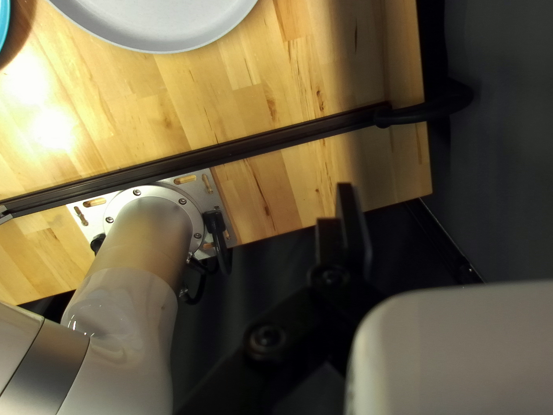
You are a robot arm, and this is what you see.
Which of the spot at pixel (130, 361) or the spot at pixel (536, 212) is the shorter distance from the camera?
The spot at pixel (130, 361).
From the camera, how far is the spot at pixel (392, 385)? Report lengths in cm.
Approximately 6.3 centimeters.
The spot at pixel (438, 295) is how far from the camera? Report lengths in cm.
Approximately 7.5 centimeters.
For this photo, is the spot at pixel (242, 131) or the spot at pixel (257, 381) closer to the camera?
The spot at pixel (257, 381).
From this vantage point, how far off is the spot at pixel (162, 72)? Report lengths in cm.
Approximately 46.5 centimeters.
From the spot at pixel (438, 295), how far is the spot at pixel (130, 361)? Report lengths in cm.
Approximately 29.7 centimeters.
